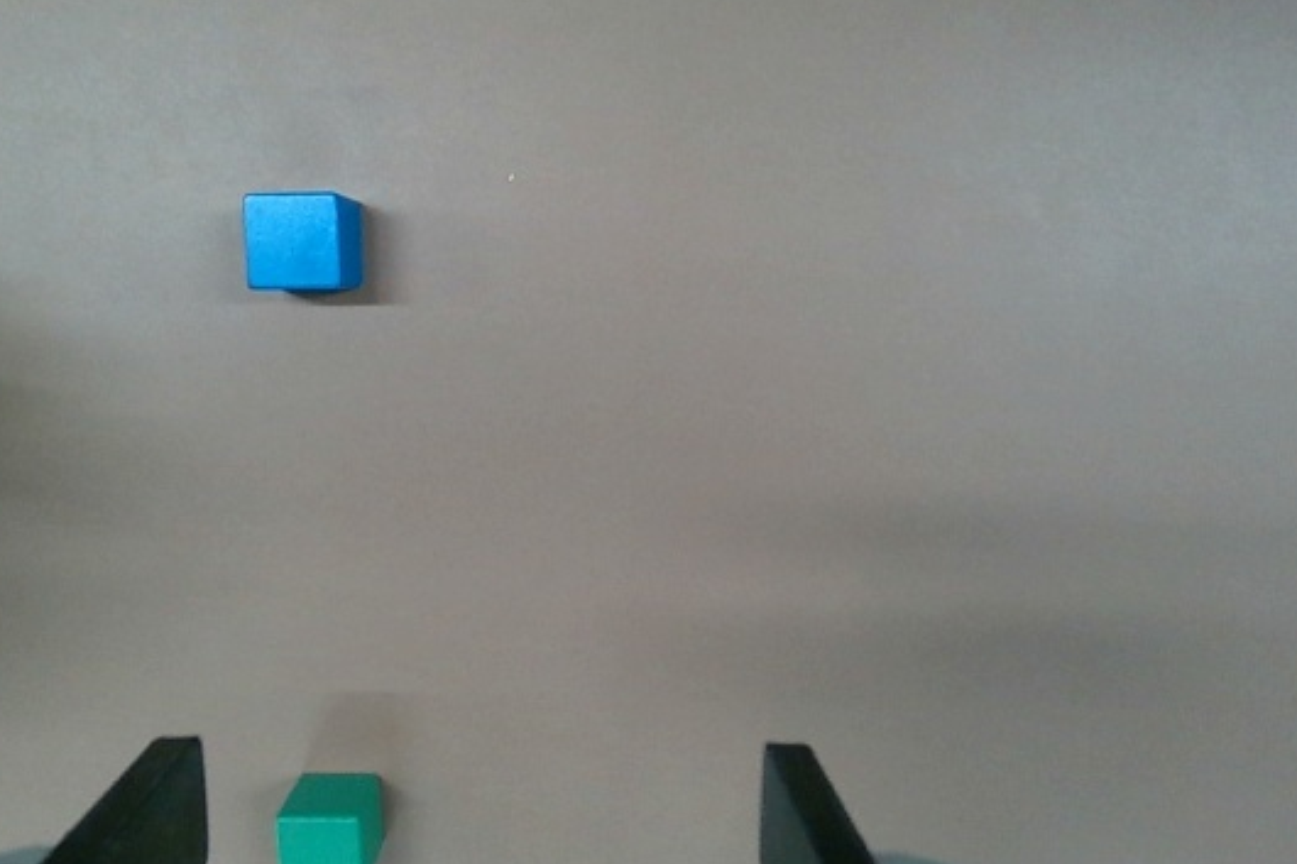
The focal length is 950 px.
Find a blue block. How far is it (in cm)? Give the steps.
Position in the image: (302, 233)
Opposite edges: (245, 241), (360, 241)
Size in the image = 360 - 245 = 115 px
Actual size ≈ 5.9 cm
Depth = focal length × actual size / size in the image = 950 × 5.9 / 115 = 48.7 cm
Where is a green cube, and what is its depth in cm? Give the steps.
Position in the image: (331, 816)
Opposite edges: (277, 834), (382, 834)
Size in the image = 382 - 277 = 105 px
Actual size ≈ 6.3 cm
Depth = focal length × actual size / size in the image = 950 × 6.3 / 105 = 57.0 cm
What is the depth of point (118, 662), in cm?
57.7
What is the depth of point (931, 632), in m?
0.558
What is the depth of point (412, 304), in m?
0.539
